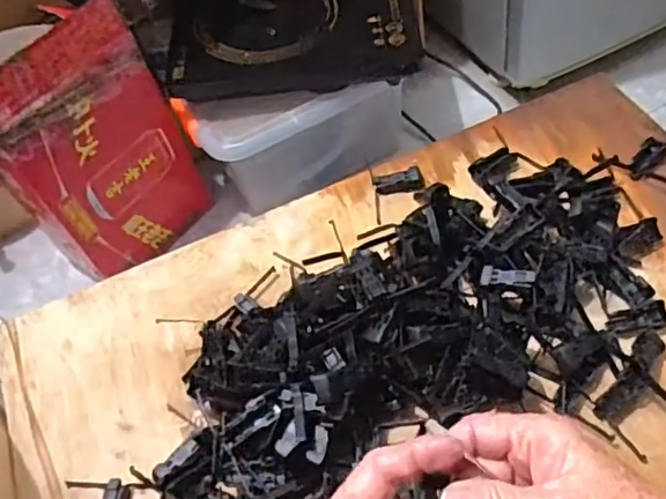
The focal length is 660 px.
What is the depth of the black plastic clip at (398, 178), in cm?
63.4
